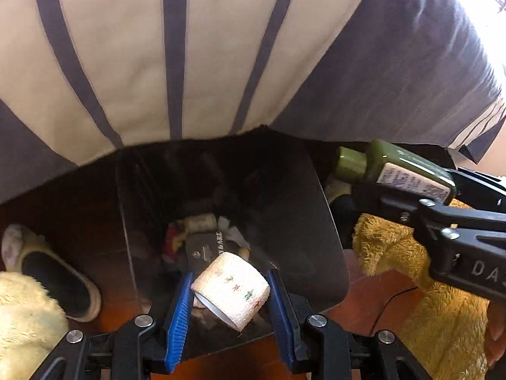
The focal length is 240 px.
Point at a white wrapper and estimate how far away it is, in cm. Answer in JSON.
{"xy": [231, 289], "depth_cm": 9.9}
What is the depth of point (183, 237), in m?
0.389
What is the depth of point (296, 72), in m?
0.134
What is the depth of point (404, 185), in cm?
10.5
